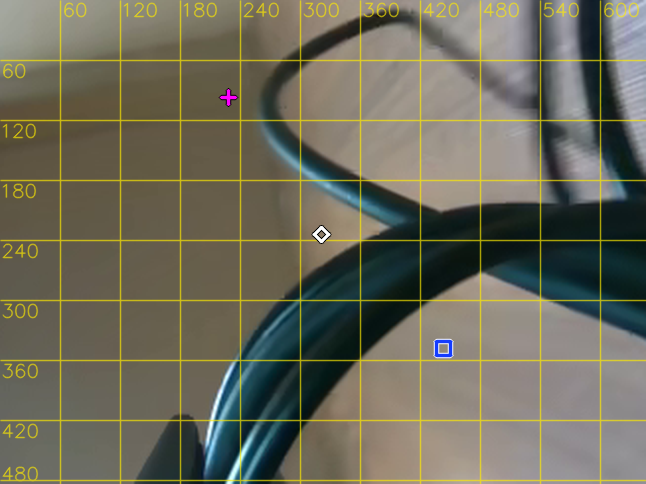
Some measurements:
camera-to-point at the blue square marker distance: 18.9in
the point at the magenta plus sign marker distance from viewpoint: 38.5in
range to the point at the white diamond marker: 30.7in
